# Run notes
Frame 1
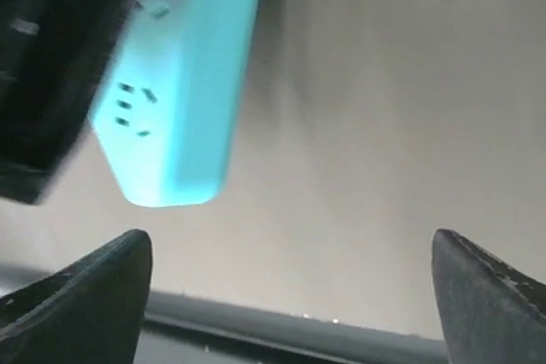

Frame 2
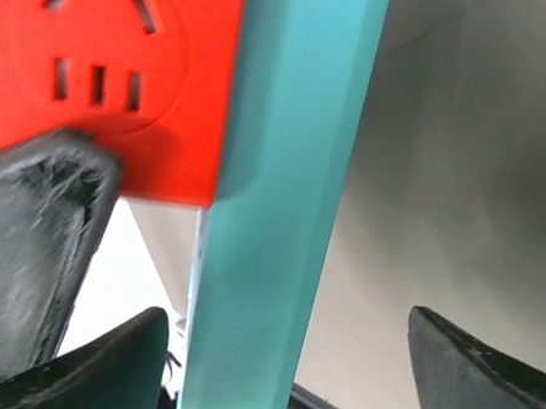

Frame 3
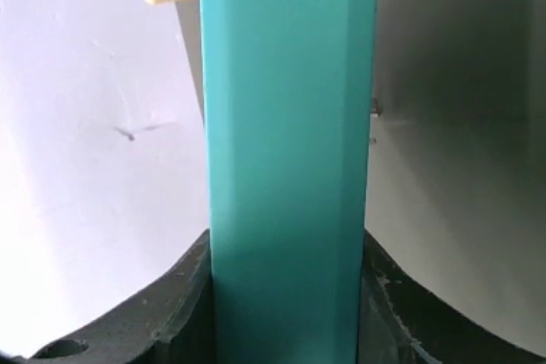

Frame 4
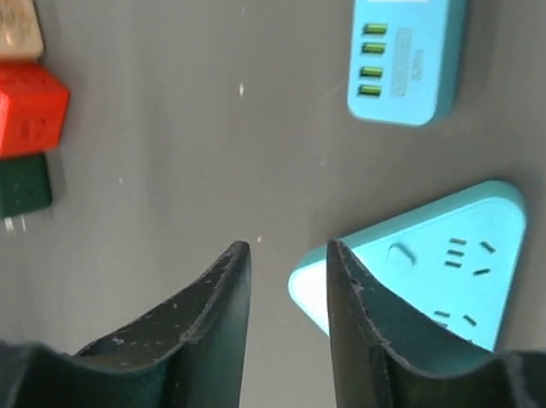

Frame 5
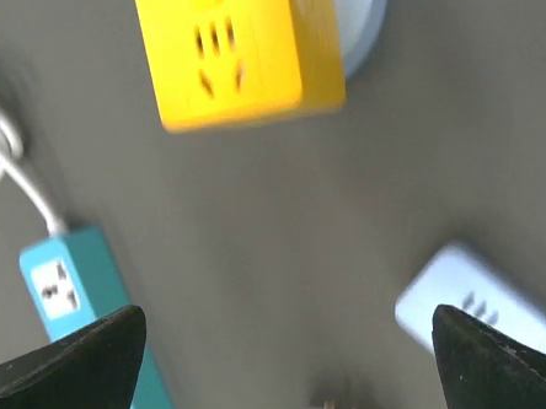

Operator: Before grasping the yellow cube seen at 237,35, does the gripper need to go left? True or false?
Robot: True.
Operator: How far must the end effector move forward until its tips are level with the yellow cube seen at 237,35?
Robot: 8.3 centimeters.
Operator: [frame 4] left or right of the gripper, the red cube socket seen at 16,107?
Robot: Left.
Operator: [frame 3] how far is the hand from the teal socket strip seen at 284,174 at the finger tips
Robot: 5.3 centimeters.
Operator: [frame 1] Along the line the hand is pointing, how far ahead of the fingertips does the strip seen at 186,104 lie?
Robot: 5.8 centimeters.
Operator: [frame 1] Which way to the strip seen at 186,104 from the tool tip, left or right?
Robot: Left.
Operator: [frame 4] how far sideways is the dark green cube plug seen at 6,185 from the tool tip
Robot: Left 26.3 centimeters.
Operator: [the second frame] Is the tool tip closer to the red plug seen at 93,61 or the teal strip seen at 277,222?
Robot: The teal strip.
